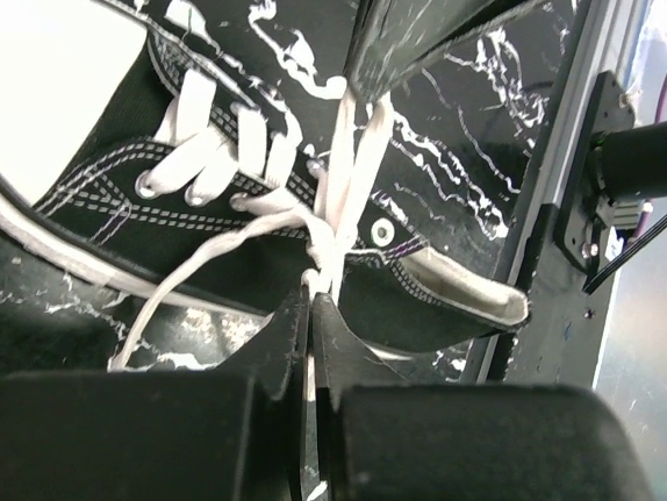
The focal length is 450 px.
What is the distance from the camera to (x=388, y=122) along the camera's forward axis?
15.2 cm

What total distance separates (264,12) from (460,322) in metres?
0.181

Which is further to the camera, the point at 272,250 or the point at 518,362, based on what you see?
the point at 518,362

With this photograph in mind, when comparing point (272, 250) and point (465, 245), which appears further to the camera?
point (465, 245)

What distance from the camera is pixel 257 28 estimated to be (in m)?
0.220

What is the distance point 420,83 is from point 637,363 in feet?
1.232

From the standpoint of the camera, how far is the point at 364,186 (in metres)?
0.155

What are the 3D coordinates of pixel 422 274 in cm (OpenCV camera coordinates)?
(3.9, 1.1, 20.2)

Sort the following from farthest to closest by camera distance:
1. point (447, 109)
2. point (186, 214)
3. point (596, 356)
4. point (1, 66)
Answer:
point (596, 356) → point (447, 109) → point (186, 214) → point (1, 66)

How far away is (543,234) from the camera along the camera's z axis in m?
0.371

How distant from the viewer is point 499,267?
336 mm

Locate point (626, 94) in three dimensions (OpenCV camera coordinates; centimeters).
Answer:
(29.7, -15.8, 46.1)

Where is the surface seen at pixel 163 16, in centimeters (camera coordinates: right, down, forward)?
(-7.4, -10.2, 19.2)

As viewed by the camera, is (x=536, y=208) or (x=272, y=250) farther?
(x=536, y=208)

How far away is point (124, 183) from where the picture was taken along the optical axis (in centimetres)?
14.3

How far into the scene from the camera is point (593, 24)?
1.460 feet

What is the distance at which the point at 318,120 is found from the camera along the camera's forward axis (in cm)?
24.1

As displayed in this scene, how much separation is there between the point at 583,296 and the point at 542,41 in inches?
8.74

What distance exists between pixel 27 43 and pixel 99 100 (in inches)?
0.92

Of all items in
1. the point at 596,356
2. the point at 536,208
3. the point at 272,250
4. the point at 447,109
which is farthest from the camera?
the point at 596,356

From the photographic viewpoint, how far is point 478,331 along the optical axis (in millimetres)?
224

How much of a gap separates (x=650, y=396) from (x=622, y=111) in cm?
29.3

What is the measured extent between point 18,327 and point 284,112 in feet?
0.488
